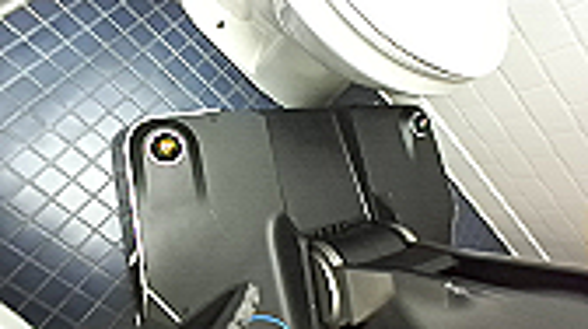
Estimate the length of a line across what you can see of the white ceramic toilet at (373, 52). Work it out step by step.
Actual span ≈ 61.3 cm
Edge pixels: (225, 52), (505, 52)
Apparent span = 505 - 225 = 280 px
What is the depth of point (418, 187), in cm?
66.7
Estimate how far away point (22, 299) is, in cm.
58.6
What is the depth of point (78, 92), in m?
0.663
